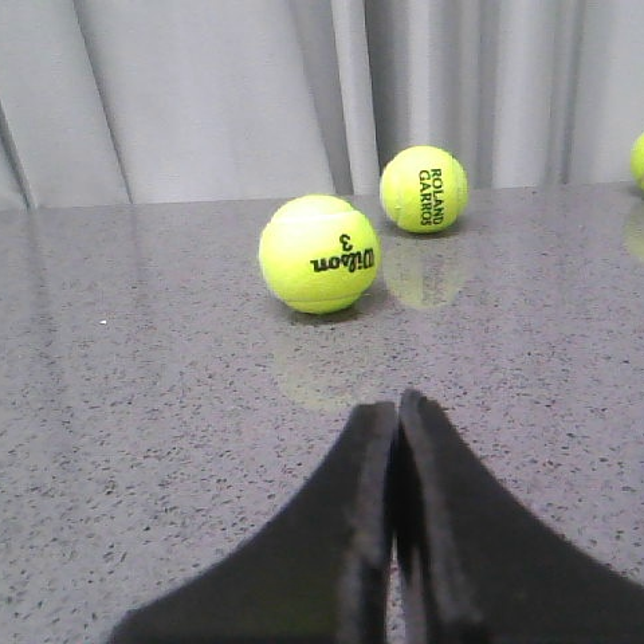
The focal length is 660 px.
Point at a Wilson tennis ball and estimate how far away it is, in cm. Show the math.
Location: (318, 254)
Edge pixels: (259, 254), (379, 254)
Apparent span = 379 − 259 = 120 px
Physical span ≈ 6.6 cm
Depth = focal length × physical span ÷ apparent span = 660 × 6.6 ÷ 120 = 36.3 cm
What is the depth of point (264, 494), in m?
0.239
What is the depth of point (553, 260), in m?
0.450
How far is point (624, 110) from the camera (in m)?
0.629
